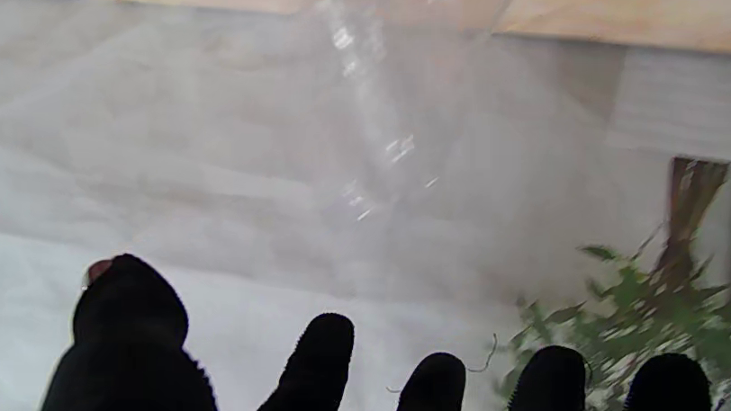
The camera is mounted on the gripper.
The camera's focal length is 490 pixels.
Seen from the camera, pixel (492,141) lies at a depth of 439mm.
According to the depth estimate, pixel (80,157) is 459mm from the camera.
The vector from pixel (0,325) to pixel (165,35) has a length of 317mm.
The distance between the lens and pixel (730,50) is 417mm.
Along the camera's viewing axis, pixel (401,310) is 424mm out.
